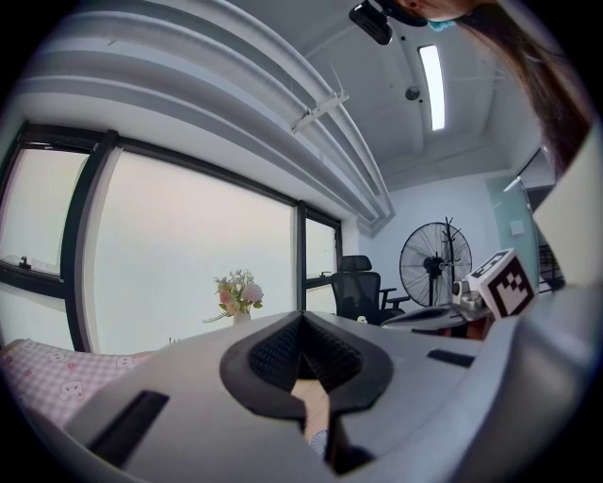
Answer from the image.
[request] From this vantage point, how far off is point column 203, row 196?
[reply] Approximately 87.4 centimeters
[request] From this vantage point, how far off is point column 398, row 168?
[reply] Approximately 251.0 centimeters
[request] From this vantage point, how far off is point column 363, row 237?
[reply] Approximately 235.2 centimeters
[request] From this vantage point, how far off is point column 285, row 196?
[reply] Approximately 140.6 centimeters
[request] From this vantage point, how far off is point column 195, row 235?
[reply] Approximately 81.4 centimeters
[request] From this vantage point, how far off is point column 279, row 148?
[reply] Approximately 99.5 centimeters
